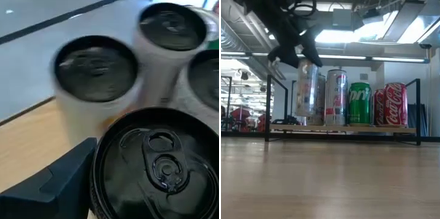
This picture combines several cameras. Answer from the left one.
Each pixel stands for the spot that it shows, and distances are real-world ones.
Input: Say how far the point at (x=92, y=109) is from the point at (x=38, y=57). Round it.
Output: 1.49 metres
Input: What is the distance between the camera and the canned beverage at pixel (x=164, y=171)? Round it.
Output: 0.08 metres
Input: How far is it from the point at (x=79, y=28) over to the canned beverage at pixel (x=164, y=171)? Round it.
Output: 1.79 metres
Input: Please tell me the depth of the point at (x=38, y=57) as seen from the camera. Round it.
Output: 1.53 metres
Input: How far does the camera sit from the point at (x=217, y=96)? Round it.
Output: 0.14 metres
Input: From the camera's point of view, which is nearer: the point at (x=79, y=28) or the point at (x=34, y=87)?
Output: the point at (x=34, y=87)
